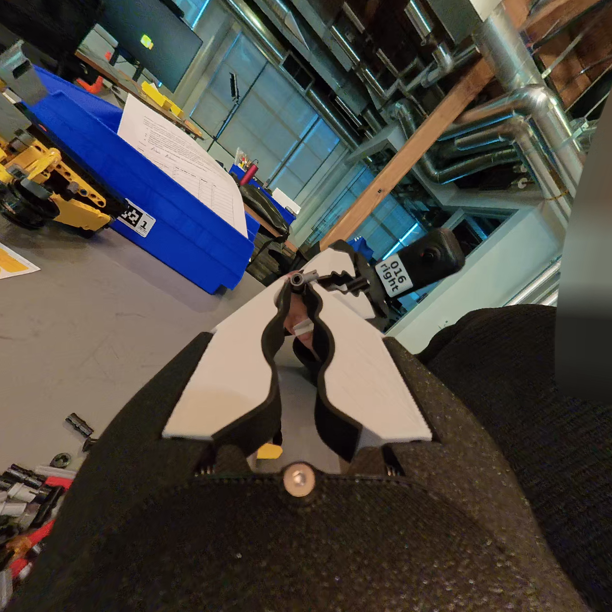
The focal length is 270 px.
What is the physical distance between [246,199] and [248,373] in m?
1.61

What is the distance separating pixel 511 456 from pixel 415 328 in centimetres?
309.4

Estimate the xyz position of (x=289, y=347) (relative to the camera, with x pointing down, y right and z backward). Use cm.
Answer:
(6.9, -2.9, -44.6)

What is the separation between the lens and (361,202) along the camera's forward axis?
2.74 meters

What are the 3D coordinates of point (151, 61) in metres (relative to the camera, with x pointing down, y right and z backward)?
(-3.777, -2.389, -4.159)

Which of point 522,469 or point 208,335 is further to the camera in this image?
point 522,469

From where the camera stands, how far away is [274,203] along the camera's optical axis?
2.29m

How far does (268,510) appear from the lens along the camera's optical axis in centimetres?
4.7

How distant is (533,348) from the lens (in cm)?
26.0

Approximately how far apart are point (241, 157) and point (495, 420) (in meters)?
2.62

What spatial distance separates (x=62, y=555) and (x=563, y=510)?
26.6 cm

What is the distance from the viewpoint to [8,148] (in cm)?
21.1

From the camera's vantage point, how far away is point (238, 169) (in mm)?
2265

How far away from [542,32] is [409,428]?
11.299ft

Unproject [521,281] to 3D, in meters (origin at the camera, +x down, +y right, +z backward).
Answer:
(-0.268, 2.325, -2.928)

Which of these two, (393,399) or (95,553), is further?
(393,399)

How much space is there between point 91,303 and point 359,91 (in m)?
5.49

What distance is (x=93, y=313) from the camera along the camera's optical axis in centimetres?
22.3

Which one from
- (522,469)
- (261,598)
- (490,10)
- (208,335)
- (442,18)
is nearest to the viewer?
(261,598)

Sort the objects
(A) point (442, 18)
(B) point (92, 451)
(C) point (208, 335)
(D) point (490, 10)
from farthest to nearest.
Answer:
(A) point (442, 18) → (D) point (490, 10) → (C) point (208, 335) → (B) point (92, 451)

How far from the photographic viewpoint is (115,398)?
0.18 meters

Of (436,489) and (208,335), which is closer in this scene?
(436,489)

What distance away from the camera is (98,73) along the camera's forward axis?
200.4 cm
